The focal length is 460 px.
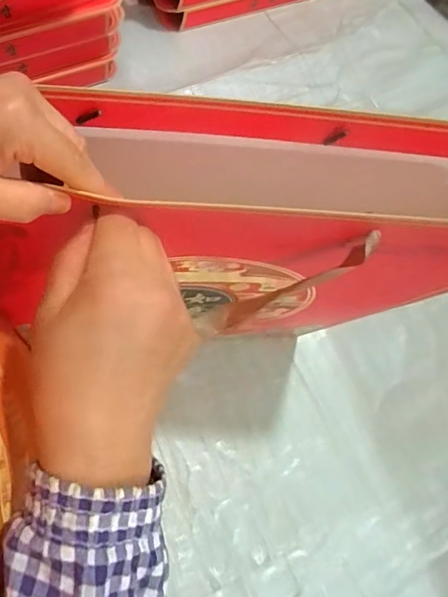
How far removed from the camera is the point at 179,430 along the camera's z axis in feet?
2.288

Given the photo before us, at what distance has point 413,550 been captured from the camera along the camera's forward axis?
736mm

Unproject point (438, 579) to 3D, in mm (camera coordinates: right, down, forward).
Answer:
(215, 286, 739)

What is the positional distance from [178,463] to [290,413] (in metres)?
0.161

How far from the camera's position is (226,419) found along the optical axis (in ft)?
2.346

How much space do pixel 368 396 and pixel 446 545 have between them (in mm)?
165

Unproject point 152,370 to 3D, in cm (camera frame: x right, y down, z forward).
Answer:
(-4.0, 3.0, 24.7)

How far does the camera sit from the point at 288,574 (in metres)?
0.700

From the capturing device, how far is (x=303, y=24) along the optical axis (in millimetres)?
819

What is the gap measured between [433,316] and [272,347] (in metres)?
0.235

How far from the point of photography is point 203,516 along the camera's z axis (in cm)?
68.5

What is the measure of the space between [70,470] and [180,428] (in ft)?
1.556

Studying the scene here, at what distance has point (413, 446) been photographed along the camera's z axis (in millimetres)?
749

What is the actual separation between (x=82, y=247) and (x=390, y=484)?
0.600 m

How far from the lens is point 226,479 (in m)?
0.699

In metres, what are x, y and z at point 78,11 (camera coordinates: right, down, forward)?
(-0.199, -0.397, 0.540)

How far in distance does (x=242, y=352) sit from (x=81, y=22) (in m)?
0.521

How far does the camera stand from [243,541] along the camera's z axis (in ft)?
2.261
